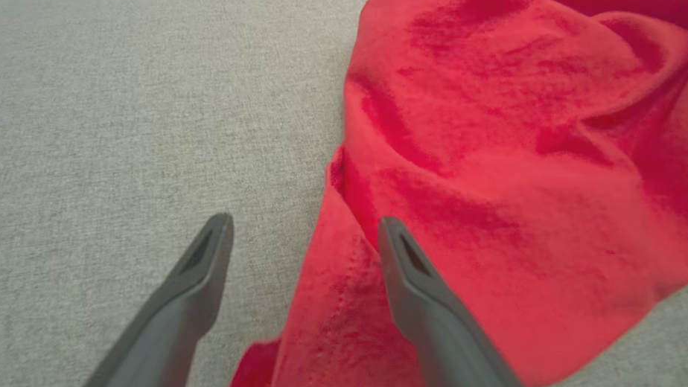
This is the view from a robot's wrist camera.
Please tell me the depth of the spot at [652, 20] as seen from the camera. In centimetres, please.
About 20.2 cm.
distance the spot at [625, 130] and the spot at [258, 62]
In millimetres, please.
I'd say 202 mm.
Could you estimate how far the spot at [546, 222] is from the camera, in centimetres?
Its depth is about 16.1 cm.
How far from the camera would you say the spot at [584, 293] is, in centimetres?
I'd say 15.5 cm.
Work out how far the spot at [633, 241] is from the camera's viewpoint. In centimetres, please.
16.5 cm, roughly.
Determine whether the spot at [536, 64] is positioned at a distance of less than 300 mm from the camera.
yes
